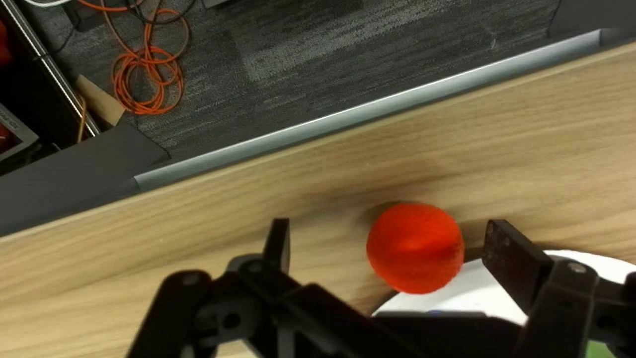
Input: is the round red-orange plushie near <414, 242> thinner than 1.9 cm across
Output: Nope.
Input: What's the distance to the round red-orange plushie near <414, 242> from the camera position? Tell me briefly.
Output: Maybe 15.6 cm.
